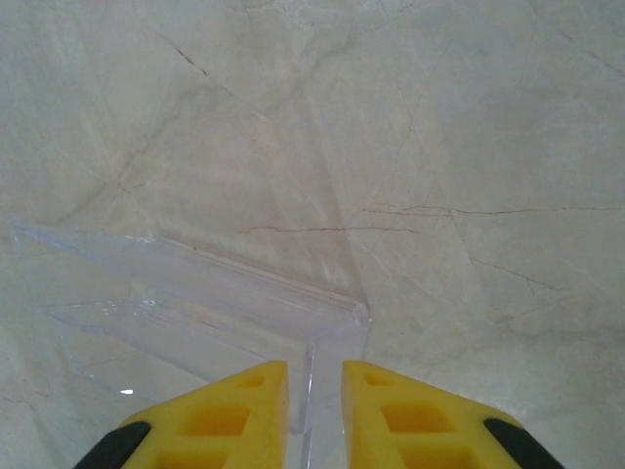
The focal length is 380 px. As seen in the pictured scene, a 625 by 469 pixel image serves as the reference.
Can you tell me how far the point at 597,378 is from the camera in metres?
0.119

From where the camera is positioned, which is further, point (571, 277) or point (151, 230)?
point (151, 230)

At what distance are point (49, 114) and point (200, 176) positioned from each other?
0.095 meters

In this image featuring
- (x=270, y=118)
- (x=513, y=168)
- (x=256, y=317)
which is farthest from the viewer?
(x=256, y=317)

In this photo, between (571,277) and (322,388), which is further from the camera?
(322,388)

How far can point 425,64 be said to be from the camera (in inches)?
4.66

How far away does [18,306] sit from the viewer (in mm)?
238

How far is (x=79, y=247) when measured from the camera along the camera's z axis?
20.2 centimetres

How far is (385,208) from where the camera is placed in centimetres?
13.3

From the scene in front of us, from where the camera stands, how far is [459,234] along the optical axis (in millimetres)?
125

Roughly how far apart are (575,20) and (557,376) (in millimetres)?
106

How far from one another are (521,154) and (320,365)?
10.6cm

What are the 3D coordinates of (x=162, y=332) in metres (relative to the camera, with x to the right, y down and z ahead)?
(-0.073, 0.048, 0.191)

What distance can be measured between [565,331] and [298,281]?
0.092 meters

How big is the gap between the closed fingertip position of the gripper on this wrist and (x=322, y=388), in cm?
7.3

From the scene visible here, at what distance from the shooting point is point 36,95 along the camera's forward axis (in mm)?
190

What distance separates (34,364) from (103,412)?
61mm

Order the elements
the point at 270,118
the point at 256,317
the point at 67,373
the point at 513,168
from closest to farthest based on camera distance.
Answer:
the point at 513,168 → the point at 270,118 → the point at 256,317 → the point at 67,373

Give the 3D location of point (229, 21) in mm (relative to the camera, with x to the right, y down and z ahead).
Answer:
(-29, -79, 140)

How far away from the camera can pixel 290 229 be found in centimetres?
15.0

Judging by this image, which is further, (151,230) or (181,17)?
(151,230)

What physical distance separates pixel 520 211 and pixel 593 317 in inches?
1.52

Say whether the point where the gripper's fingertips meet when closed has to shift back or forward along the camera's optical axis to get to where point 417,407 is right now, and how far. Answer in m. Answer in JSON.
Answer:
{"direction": "back", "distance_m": 0.023}

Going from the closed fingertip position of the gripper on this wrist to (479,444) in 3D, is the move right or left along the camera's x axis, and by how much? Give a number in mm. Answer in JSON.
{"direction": "right", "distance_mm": 24}

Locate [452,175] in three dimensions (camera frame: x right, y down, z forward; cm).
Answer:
(4.6, -1.9, 12.2)

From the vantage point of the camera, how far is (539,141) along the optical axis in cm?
11.1

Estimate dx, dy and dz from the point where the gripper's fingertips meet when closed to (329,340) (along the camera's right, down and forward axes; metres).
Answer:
(0.007, 0.007, 0.060)
